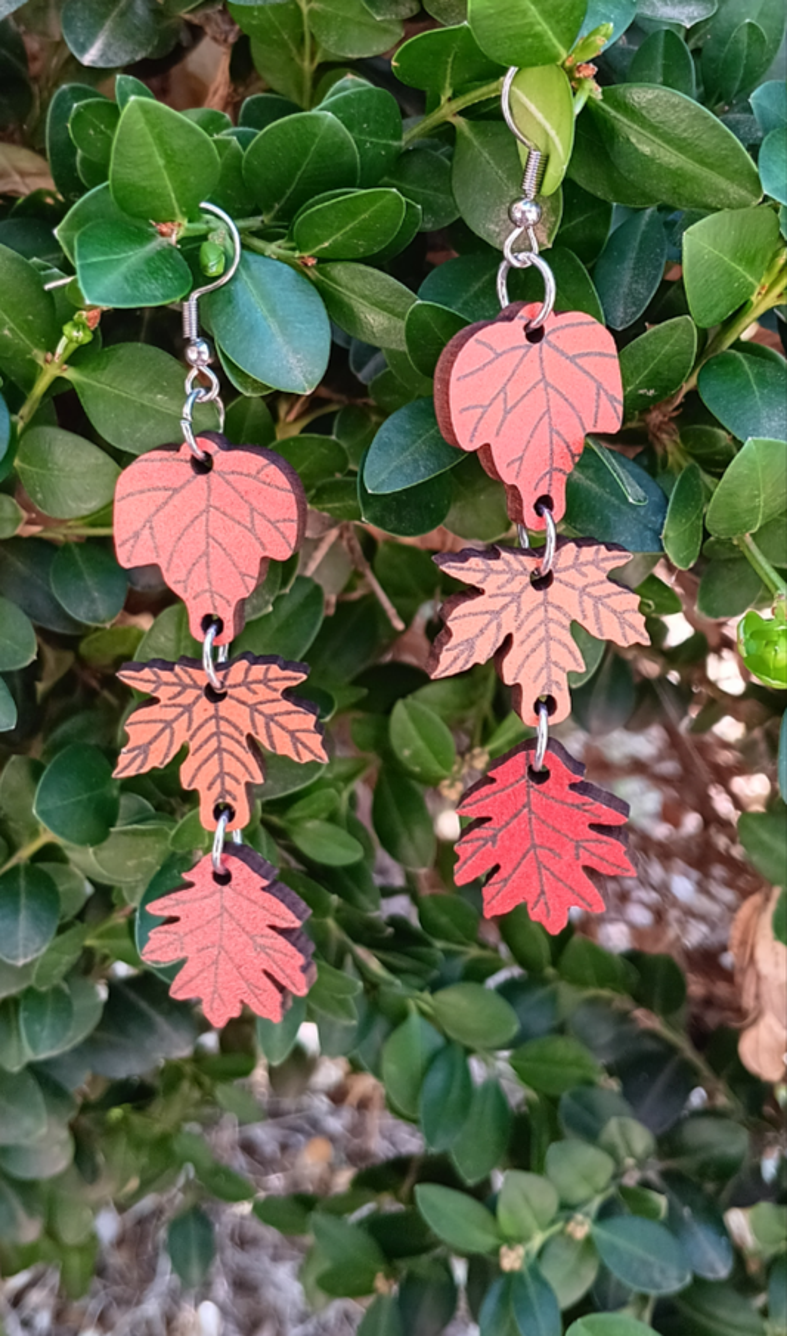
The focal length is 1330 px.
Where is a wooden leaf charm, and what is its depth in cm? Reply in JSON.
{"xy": [529, 400], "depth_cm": 14.0}
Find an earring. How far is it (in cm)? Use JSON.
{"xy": [529, 588], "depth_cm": 14.5}
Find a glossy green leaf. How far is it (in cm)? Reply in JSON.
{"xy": [272, 324], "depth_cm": 13.9}
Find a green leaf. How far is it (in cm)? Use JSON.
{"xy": [666, 151], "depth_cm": 13.8}
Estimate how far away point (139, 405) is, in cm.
15.1
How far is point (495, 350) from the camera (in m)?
0.138
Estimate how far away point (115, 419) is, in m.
0.152
